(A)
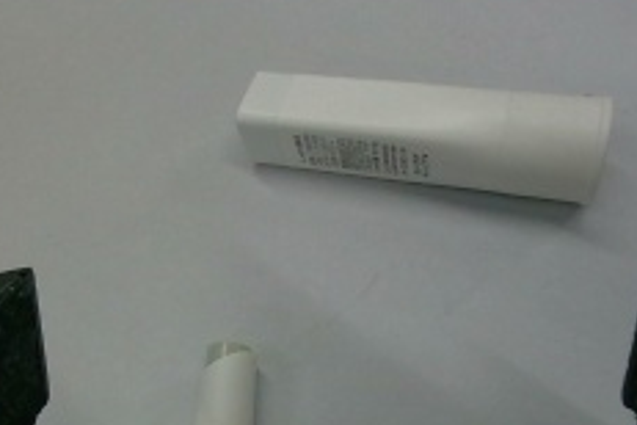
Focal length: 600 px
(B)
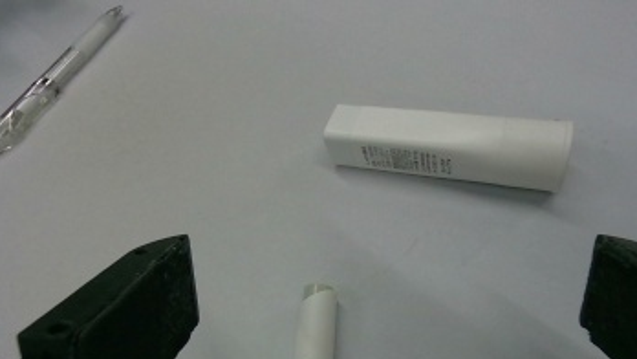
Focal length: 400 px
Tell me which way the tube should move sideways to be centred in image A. left
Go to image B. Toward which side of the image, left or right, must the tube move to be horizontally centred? left
